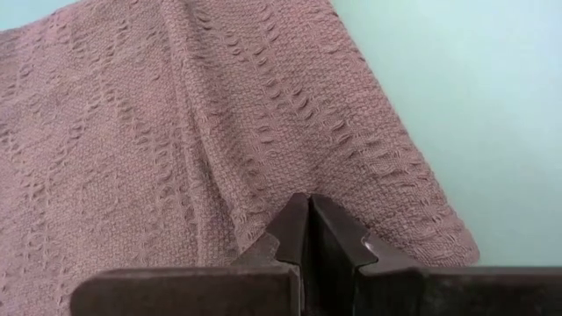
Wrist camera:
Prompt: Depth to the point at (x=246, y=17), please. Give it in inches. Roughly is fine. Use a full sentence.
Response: In this image, the depth of the point at (x=246, y=17) is roughly 6 in.

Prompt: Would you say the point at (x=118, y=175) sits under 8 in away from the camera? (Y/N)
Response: Y

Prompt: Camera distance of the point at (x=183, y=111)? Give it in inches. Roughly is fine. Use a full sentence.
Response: From the viewpoint of this photo, the point at (x=183, y=111) is 5 in away.

